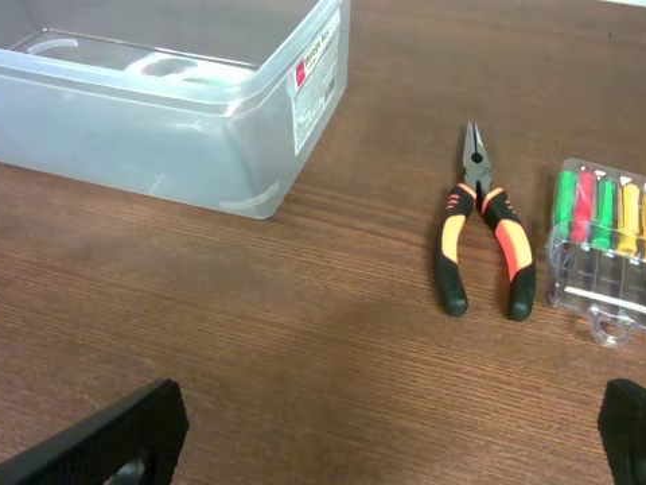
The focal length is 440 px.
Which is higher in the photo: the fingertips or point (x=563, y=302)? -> In the photo, point (x=563, y=302) appears higher than the fingertips.
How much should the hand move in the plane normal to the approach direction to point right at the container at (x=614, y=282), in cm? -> The gripper should go 12 cm right and 5 cm down.
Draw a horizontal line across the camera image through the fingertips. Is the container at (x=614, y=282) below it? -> No.
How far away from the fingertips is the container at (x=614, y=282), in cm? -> Looks like 19 cm.
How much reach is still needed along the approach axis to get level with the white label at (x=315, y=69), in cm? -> 21 cm in the pointing direction.
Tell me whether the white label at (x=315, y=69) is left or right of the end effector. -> Left, I think.
